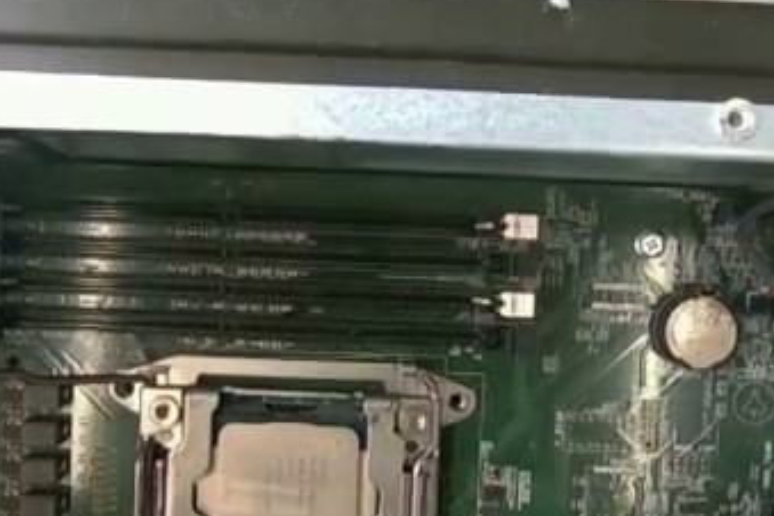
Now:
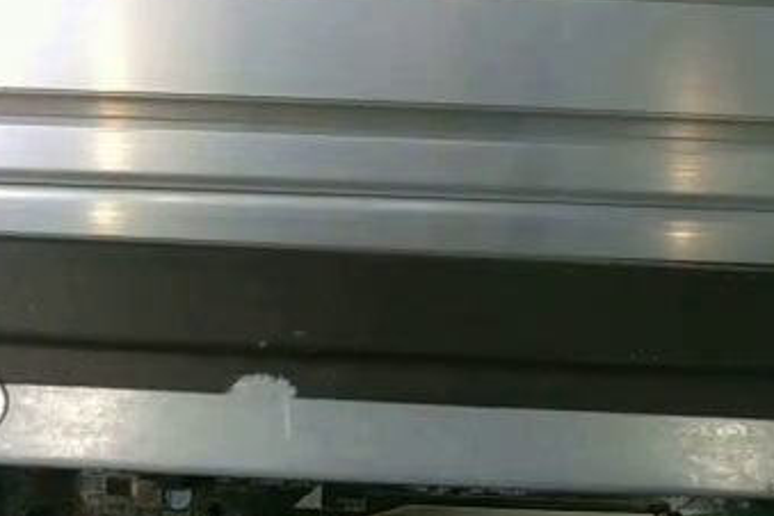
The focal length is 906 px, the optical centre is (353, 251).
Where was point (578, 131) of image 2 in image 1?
hidden
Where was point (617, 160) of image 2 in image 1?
hidden
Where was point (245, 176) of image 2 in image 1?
hidden
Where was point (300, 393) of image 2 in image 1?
out of view
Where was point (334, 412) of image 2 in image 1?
out of view
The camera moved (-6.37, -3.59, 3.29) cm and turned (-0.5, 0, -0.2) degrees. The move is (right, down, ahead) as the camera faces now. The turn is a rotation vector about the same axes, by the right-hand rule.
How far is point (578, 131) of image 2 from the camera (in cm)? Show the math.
Match in image 1: hidden, so can't triangulate
Depth ≈ 25.1 cm
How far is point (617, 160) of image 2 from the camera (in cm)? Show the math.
Match in image 1: hidden, so can't triangulate
Depth ≈ 25.0 cm
